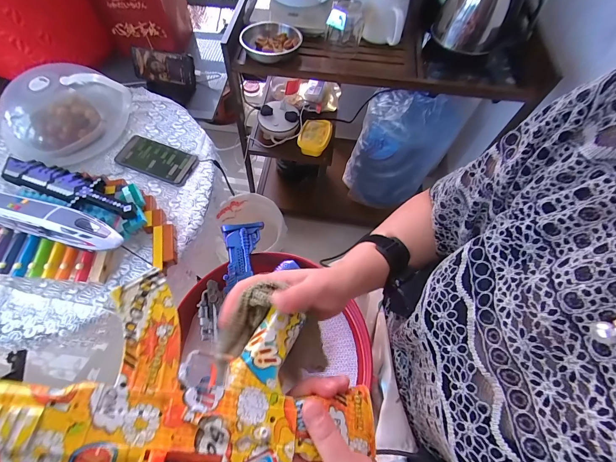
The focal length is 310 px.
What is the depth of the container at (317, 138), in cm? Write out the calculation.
Edges: (314, 119), (314, 157)
Physical size across the view ≈ 9.9 cm
Size in pixels = 157 − 119 = 38 px
Depth = focal length × physical size ÷ size in pixels = 310 × 9.9 ÷ 38 = 80.8 cm
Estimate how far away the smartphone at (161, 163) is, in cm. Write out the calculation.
Edges: (122, 148), (191, 172)
Physical size across the view ≈ 14.1 cm
Size in pixels = √((191 − 122)² + (172 − 148)²) = 73 px
Depth = focal length × physical size ÷ size in pixels = 310 × 14.1 ÷ 73 = 59.9 cm
